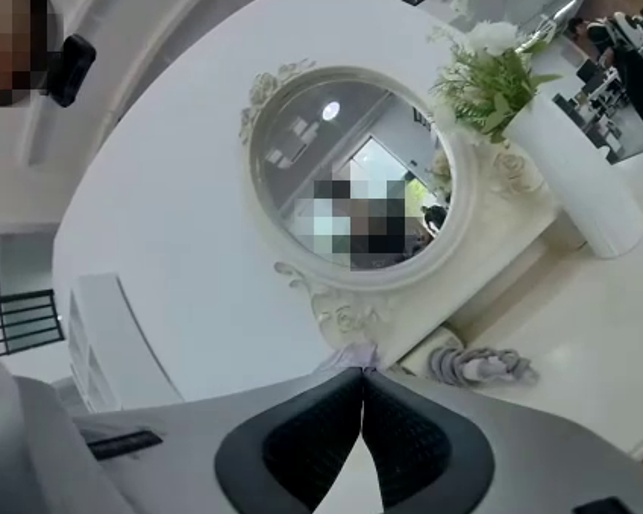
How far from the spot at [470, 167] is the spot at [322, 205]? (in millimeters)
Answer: 364 mm
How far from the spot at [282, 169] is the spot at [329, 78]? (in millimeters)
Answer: 283 mm
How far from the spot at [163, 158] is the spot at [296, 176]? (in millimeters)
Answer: 653 mm
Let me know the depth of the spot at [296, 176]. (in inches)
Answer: 23.9 in
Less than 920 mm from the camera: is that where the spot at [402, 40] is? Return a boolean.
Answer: true
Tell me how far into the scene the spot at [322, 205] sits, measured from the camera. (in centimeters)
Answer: 58.6 cm
